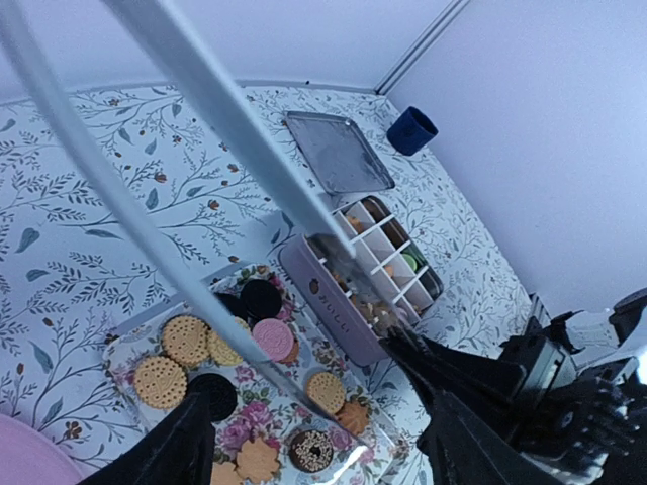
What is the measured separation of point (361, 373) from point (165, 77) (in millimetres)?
520

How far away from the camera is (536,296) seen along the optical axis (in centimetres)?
81.2

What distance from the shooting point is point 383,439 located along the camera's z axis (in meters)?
0.355

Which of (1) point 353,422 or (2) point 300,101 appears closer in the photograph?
(1) point 353,422

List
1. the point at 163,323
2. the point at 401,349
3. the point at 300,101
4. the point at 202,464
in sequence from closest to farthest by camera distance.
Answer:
the point at 202,464
the point at 401,349
the point at 163,323
the point at 300,101

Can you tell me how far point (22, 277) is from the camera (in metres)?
0.235

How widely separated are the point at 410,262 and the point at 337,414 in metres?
0.247

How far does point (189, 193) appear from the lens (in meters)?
0.393

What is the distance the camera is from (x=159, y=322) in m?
0.288

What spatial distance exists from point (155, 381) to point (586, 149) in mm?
924

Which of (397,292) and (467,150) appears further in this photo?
(467,150)

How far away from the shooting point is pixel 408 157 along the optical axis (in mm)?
774

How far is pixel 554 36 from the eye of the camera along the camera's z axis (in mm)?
598

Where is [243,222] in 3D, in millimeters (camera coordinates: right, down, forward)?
(-94, -19, 415)

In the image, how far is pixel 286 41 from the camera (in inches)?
22.46

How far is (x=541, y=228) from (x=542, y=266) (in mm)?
102

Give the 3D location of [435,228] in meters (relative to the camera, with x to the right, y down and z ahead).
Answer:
(0.231, -0.019, 0.669)

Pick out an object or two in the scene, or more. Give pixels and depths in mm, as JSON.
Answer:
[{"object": "floral tray", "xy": [254, 416], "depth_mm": 294}, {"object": "cookies", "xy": [187, 338], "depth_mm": 291}]
